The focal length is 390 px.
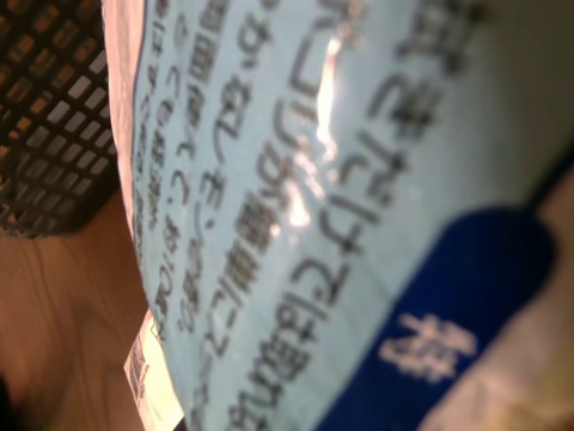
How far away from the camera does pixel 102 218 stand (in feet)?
1.742

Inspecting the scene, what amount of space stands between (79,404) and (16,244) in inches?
12.06

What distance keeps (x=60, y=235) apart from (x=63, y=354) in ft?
0.534

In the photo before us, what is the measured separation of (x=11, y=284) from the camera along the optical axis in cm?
57.2

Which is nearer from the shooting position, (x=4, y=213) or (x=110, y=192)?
(x=4, y=213)

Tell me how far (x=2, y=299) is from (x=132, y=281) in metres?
0.272

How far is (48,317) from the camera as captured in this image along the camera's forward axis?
51.4 cm

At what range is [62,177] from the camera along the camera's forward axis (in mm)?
458

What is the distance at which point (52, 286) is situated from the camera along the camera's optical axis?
0.531m

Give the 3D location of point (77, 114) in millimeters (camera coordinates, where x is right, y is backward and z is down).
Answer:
(-236, -417, -114)

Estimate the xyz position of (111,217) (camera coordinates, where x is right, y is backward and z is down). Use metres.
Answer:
(-0.245, -0.524, 0.002)

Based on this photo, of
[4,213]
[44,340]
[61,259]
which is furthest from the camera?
[61,259]

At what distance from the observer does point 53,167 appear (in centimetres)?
43.9

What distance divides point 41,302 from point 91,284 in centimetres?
10.2

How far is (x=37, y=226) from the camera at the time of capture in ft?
1.590

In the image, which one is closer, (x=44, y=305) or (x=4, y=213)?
(x=4, y=213)

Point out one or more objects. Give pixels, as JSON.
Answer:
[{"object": "bag", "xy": [333, 205]}]

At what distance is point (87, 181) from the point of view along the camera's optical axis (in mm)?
488
